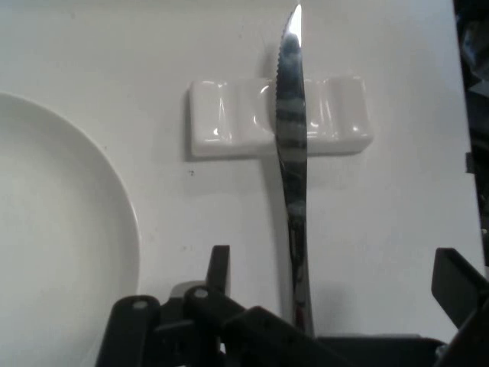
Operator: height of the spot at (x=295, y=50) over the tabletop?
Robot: 0.025 m
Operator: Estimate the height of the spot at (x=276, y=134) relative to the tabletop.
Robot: 0.018 m
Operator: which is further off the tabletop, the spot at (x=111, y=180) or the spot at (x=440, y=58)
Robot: the spot at (x=111, y=180)
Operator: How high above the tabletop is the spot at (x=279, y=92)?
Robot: 0.025 m
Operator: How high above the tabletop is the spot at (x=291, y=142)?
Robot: 0.022 m
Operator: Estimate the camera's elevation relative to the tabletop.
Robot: 0.267 m
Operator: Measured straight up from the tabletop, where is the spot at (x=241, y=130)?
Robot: 0.017 m
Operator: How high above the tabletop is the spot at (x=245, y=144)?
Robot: 0.016 m
